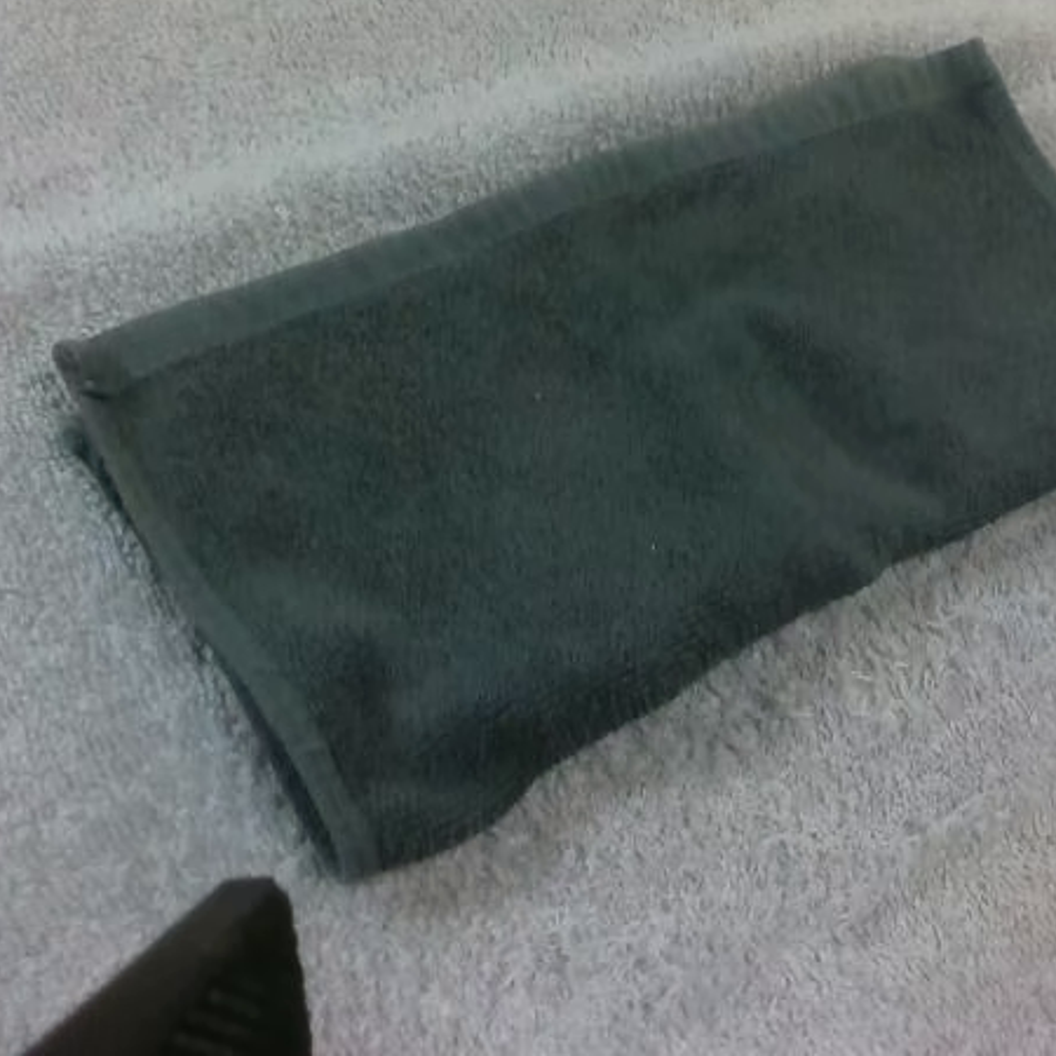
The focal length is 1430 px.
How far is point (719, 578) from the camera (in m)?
0.343
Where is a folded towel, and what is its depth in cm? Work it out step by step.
Pixel: (630, 435)
Endpoints: (520, 188), (780, 626)
Apparent span = √((780 - 520)² + (626 - 188)²) = 509 px
True span ≈ 13.0 cm
Distance from the camera = focal length · true span / apparent span = 1430 · 13.0 / 509 = 36.5 cm
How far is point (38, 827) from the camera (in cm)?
28.0
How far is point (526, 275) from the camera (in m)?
0.358
